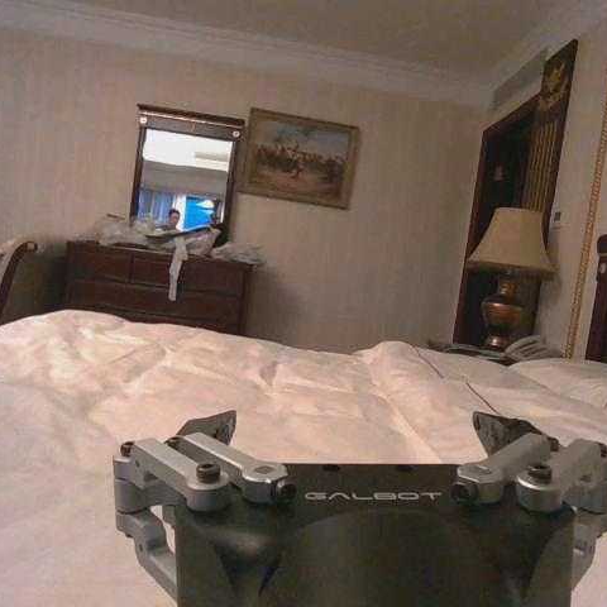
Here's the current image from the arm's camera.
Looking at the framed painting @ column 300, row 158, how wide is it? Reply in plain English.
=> Around 3 feet, I'd say.
